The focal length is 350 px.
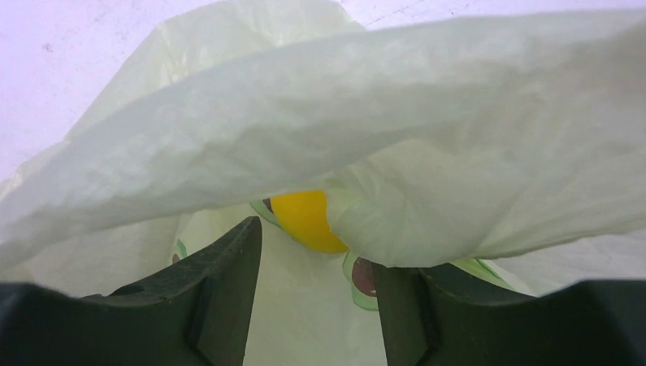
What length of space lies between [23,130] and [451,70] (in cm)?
30.4

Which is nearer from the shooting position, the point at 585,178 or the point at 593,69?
the point at 585,178

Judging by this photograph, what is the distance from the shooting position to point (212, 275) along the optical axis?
0.279 feet

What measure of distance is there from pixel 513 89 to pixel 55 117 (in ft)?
1.037

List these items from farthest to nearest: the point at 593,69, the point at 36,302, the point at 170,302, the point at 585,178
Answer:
the point at 593,69 → the point at 585,178 → the point at 170,302 → the point at 36,302

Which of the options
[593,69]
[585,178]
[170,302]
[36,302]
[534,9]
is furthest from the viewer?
[534,9]

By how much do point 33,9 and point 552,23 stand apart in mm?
389

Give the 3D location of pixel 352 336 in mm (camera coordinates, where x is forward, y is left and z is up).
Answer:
(223, -19, -97)

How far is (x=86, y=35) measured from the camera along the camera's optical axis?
26.9cm

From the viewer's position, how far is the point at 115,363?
0.159 feet

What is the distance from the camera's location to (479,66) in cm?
21.0

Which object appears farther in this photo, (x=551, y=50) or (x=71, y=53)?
(x=71, y=53)

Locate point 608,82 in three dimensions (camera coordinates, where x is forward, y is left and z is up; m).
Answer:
(0.216, -0.176, 0.062)

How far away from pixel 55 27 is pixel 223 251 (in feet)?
0.935

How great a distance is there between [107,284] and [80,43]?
185 millimetres

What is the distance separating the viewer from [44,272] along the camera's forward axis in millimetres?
221

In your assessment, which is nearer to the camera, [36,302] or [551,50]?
[36,302]

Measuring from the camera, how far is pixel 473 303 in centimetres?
5.7

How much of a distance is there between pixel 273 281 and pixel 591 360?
0.210 m

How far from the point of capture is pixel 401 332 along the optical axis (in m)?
0.094

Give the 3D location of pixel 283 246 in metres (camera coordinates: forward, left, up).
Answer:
(0.231, 0.026, -0.042)

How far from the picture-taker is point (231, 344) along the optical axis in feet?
0.324

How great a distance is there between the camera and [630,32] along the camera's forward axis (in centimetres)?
23.0
